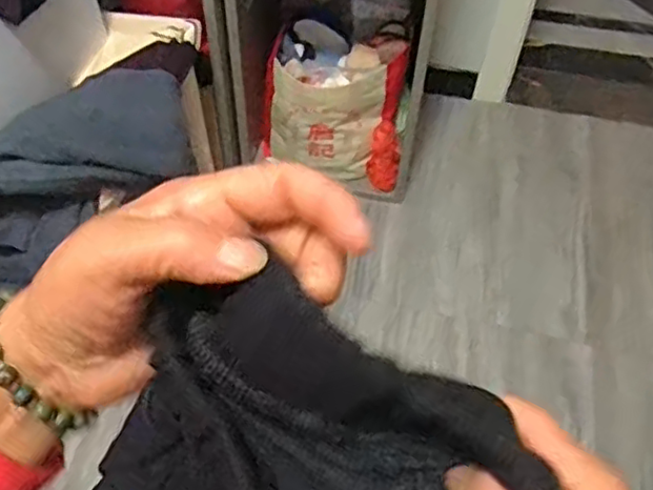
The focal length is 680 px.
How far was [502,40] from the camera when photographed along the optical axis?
1504 mm

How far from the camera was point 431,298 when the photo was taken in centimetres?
128.4

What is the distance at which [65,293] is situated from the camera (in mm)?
225

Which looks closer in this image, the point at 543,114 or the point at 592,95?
the point at 543,114

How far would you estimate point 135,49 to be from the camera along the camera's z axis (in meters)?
1.047

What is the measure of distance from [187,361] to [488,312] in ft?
3.594

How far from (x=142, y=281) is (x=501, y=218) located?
1.305 meters

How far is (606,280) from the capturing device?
1416mm

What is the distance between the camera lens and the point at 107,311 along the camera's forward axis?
0.227 meters

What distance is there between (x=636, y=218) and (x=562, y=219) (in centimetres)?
19.4

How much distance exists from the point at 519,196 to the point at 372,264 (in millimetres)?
398

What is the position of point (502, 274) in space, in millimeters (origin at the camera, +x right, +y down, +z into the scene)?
(342, 58, 1346)

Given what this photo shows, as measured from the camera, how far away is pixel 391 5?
1.304 m

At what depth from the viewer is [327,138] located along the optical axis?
1.342 metres

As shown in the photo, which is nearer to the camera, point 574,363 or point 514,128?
point 574,363

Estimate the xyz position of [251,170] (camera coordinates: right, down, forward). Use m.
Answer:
(-0.027, -0.027, 0.246)

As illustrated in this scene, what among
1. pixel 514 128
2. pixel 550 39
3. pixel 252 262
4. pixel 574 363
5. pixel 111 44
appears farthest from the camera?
pixel 550 39

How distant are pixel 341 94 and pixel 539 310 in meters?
0.545

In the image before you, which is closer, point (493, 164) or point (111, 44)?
point (111, 44)

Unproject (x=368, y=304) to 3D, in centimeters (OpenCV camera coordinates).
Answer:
(7.6, 10.8, 125.2)

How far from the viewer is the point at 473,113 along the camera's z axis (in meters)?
1.614

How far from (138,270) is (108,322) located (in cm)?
2.8

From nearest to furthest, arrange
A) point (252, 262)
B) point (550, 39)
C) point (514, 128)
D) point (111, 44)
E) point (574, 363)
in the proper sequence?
point (252, 262) → point (111, 44) → point (574, 363) → point (514, 128) → point (550, 39)
